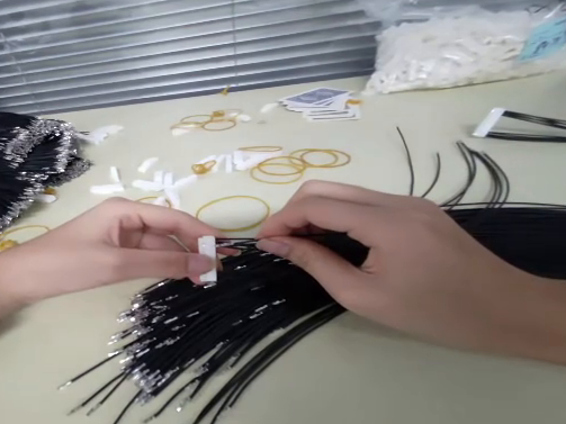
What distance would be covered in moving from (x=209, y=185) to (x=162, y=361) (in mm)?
193

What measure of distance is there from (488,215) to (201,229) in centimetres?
17.9

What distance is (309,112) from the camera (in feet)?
1.529

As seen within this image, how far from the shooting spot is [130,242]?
19.8 centimetres

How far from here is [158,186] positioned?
30.2 cm

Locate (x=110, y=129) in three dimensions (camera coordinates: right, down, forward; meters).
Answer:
(-0.225, -0.149, 0.432)

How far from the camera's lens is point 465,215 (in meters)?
0.270

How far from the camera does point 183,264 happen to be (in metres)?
0.171

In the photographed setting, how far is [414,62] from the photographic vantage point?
503 mm

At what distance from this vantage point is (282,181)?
321 mm

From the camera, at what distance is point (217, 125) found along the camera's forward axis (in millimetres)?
440

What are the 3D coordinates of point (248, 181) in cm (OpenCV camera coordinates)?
(-3.1, -3.5, 31.7)

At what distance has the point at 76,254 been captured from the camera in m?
0.144

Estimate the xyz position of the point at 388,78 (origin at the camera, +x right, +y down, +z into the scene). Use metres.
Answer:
(0.121, -0.222, 0.514)
